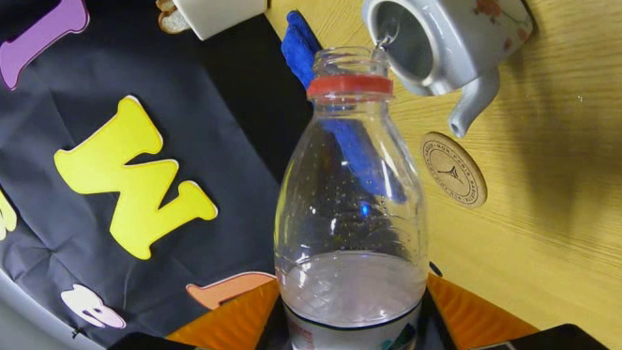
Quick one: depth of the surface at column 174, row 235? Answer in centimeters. 63.4 centimeters or so.
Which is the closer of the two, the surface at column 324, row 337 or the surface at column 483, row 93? Should be the surface at column 324, row 337.
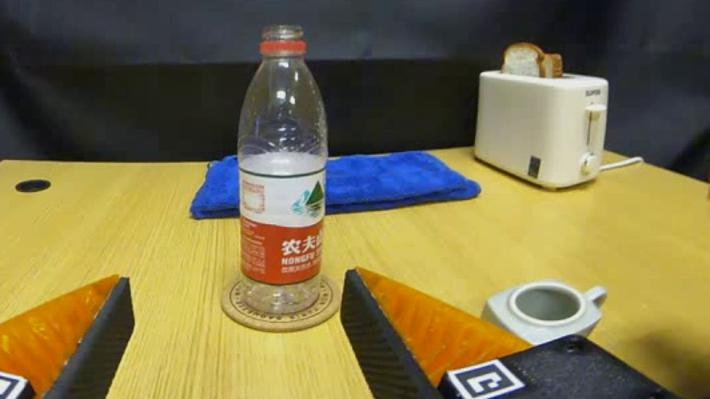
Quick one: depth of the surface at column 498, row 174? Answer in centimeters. 60.7 centimeters or so.
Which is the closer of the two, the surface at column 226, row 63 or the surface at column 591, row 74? Should be the surface at column 226, row 63.
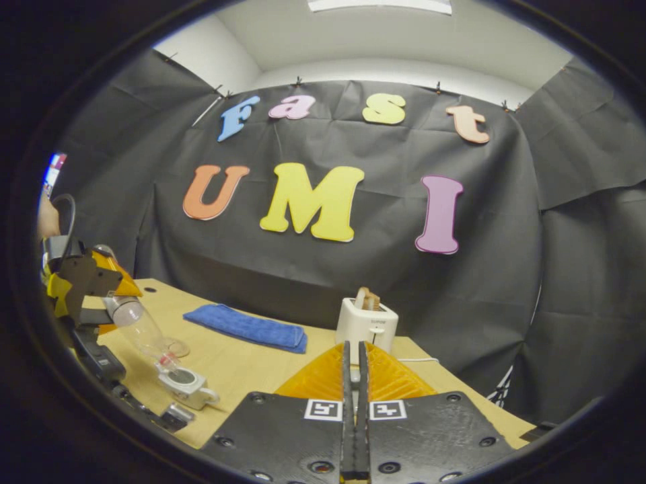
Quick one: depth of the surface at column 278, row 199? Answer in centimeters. 80.0 centimeters or so.
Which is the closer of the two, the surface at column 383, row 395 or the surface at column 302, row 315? Should be the surface at column 383, row 395.
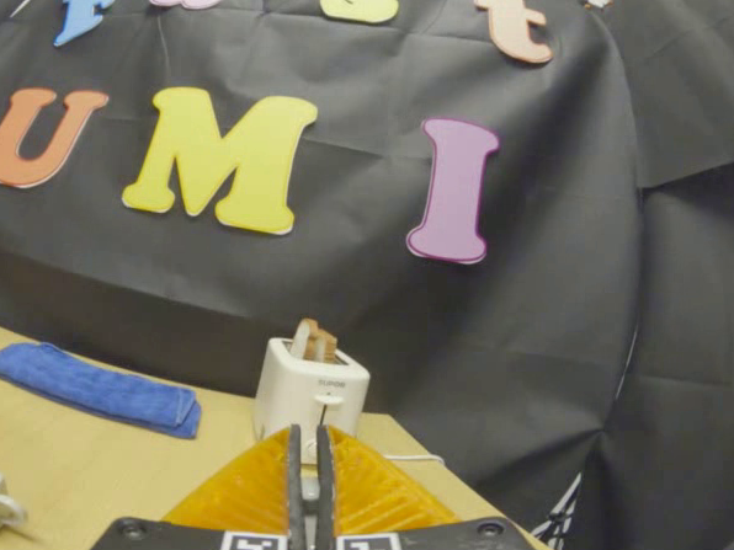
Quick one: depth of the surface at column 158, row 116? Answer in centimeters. 68.2 centimeters or so.
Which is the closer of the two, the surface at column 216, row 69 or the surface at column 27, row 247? Should be the surface at column 27, row 247.
